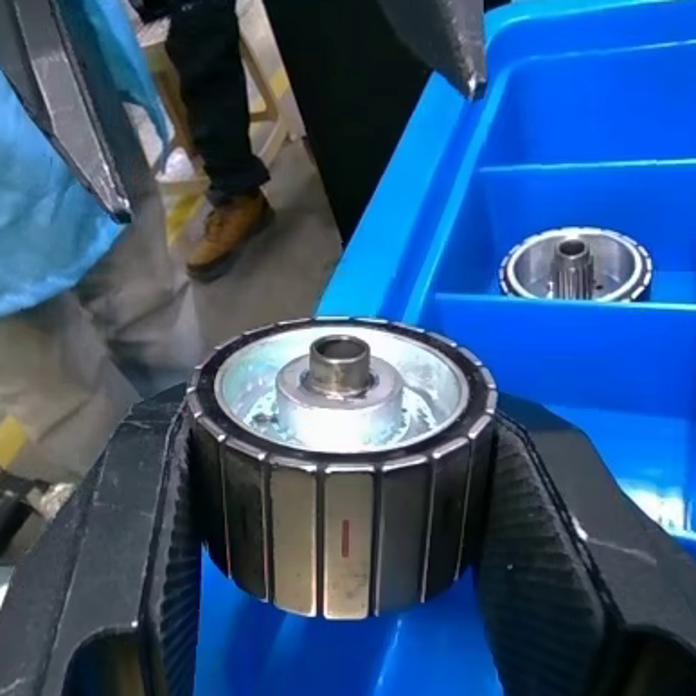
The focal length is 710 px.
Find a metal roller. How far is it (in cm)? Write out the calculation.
Location: (344, 432)
Edges: (193, 468), (486, 468)
Size in the image = 486 - 193 = 293 px
Real size ≈ 3.3 cm
Distance = focal length * real size / size in the image = 710 * 3.3 / 293 = 8.0 cm
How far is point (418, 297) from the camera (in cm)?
16.1
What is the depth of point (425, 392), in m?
0.09
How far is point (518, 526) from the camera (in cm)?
7.3
